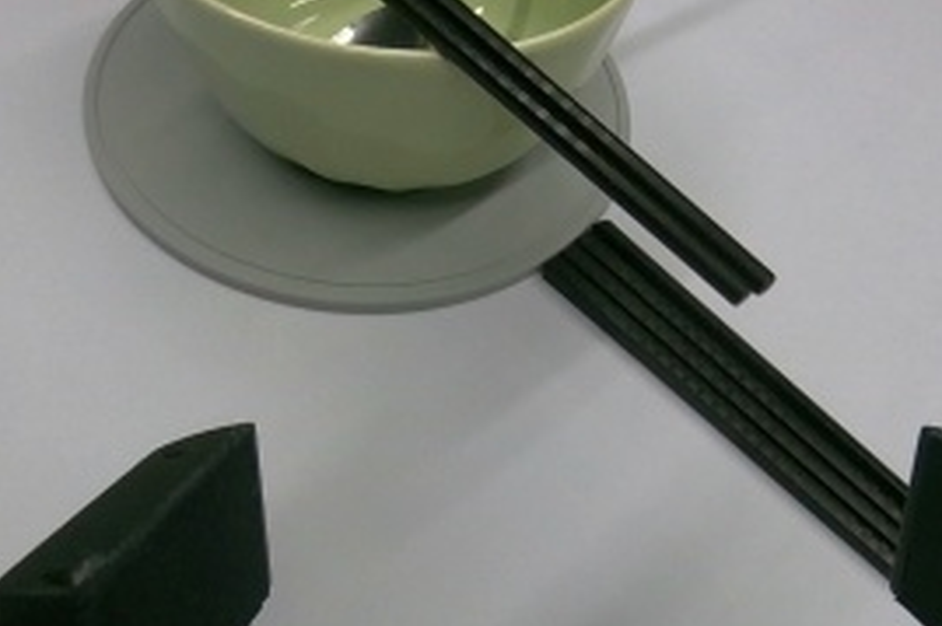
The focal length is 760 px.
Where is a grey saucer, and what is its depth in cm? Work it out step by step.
Location: (320, 246)
Endpoints: (85, 100), (529, 270)
Span in the image = sqrt((529 - 85)^2 + (270 - 100)^2) = 475 px
Real span: about 13.4 cm
Depth = focal length * real span / span in the image = 760 * 13.4 / 475 = 21.4 cm
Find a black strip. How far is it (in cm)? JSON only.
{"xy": [604, 274], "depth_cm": 20.7}
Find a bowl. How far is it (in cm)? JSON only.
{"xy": [372, 113], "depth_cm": 15.7}
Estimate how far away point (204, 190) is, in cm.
20.2
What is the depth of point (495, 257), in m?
0.204
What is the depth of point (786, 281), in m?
0.220
